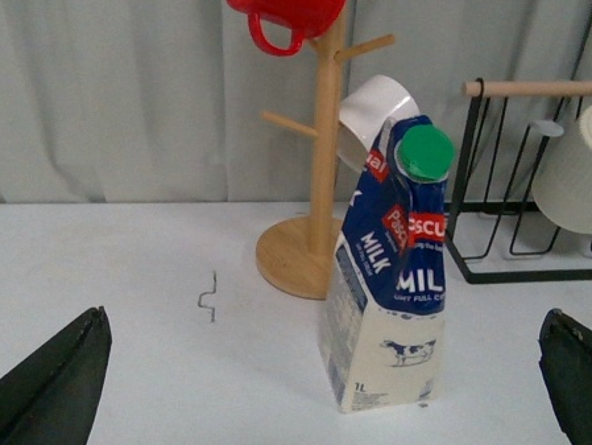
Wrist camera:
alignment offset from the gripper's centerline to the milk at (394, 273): 6.5 cm right, 12.0 cm down.
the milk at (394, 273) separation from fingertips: 21.6 cm.
